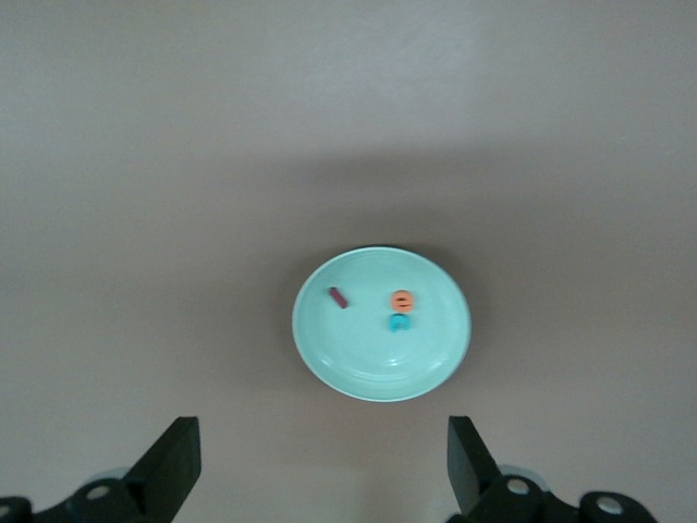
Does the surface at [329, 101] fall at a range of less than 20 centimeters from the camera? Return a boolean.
False
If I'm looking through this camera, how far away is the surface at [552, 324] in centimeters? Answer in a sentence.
The camera is 47.9 centimeters from the surface at [552, 324].
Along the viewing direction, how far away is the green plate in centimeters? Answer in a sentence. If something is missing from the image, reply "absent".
It's roughly 51.4 centimeters from the lens.
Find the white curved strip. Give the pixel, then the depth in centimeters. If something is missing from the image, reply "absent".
absent
